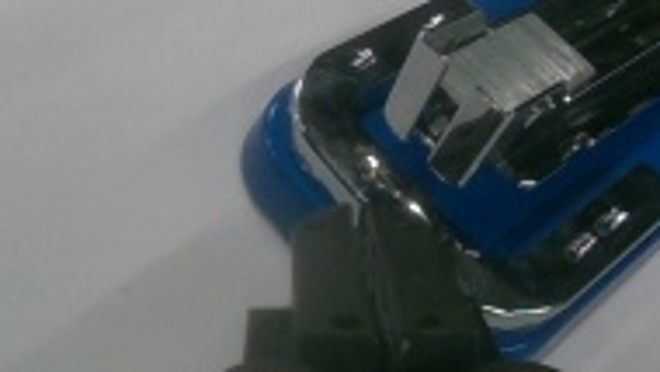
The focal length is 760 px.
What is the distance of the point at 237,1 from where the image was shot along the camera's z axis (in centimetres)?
15.0

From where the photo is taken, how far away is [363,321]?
0.245 feet

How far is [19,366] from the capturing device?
9.9 cm

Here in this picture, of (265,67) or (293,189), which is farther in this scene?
(265,67)

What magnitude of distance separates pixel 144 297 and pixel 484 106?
0.055m

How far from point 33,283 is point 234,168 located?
0.124 ft

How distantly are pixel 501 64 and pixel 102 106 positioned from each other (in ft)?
0.218

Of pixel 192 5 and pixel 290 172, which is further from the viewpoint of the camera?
pixel 192 5

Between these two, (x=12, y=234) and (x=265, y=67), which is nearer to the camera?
(x=12, y=234)

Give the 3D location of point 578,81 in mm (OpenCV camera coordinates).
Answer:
(34, -14, 106)

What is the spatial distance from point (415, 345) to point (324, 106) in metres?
0.052

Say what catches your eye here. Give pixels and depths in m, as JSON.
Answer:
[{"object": "stapler", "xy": [592, 99], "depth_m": 0.116}]

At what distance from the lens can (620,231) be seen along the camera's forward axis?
11.9cm

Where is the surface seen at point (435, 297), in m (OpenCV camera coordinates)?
(0.011, 0.011, 0.077)

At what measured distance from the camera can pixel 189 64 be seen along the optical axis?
13.7 cm

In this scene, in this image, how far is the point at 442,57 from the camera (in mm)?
97

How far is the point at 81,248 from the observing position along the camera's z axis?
111mm

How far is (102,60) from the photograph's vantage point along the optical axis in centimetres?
13.2
